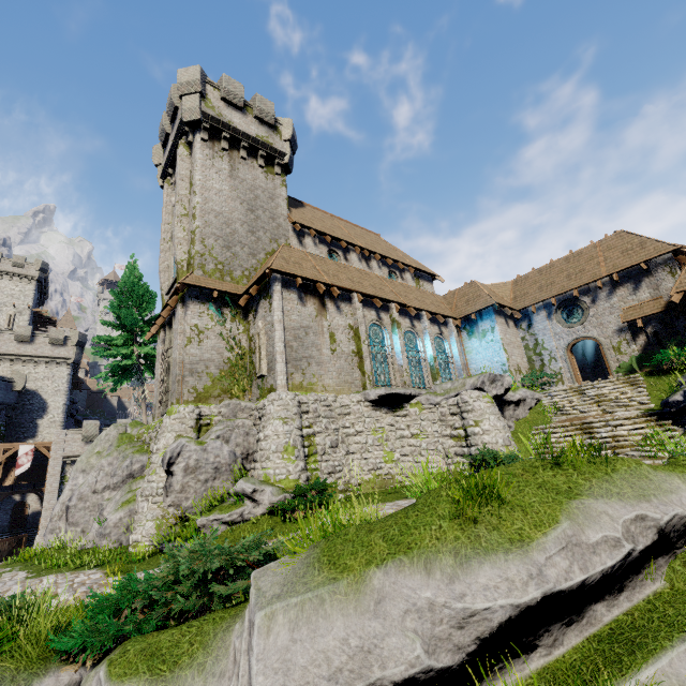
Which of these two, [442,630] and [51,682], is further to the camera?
[51,682]

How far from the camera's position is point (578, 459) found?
17.0ft

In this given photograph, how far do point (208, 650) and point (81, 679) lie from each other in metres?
2.53

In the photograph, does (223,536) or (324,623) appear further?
(223,536)

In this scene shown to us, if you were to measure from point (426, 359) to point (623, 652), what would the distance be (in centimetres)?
1810

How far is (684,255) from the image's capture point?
59.2 feet

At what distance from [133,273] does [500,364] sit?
27.0 metres

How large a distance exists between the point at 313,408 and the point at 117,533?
27.6 ft

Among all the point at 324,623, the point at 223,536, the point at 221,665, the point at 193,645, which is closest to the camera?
the point at 324,623

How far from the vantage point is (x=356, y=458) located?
48.6 ft

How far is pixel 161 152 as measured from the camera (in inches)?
969

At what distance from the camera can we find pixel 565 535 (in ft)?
13.1

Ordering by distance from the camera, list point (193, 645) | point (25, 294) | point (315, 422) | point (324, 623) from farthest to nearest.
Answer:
point (25, 294) > point (315, 422) > point (193, 645) > point (324, 623)

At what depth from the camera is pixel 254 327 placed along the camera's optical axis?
17.3 meters

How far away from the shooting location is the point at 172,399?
52.0ft

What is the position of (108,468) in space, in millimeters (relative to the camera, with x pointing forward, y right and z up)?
(16141, -11021, -5927)

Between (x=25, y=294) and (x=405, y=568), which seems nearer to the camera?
(x=405, y=568)

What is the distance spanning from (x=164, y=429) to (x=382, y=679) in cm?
1282

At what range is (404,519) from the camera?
4758 millimetres

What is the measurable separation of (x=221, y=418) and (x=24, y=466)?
104ft

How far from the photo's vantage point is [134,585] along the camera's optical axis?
5879 millimetres

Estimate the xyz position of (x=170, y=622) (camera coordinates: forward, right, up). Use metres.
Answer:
(5.76, -2.89, -4.69)

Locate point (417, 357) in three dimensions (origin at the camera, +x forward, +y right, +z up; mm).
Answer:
(21516, 4673, -908)
